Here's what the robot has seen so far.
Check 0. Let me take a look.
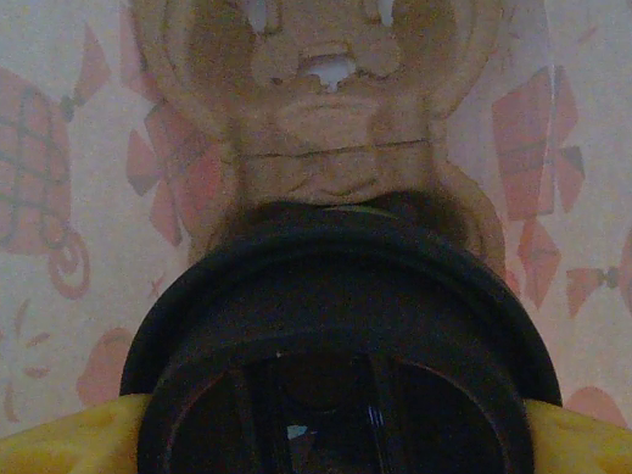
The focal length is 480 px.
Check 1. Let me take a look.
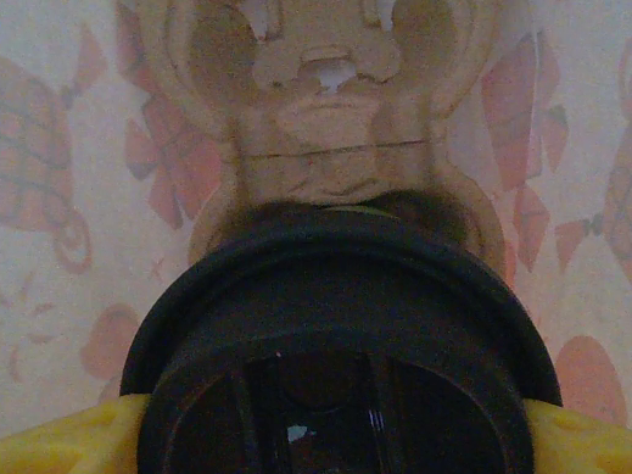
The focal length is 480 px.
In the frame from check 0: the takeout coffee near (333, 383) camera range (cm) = 8.7
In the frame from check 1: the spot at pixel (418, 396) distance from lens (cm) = 8.1
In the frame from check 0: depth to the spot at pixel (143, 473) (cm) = 8.1
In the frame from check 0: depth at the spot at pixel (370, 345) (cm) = 7.1
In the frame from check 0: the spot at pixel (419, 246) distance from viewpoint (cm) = 8.5
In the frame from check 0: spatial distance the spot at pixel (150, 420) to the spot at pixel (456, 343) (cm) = 5.1
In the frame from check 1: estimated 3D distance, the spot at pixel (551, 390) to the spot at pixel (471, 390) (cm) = 2.9
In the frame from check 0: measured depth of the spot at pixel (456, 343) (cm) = 7.2
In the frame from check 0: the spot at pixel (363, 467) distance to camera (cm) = 8.7
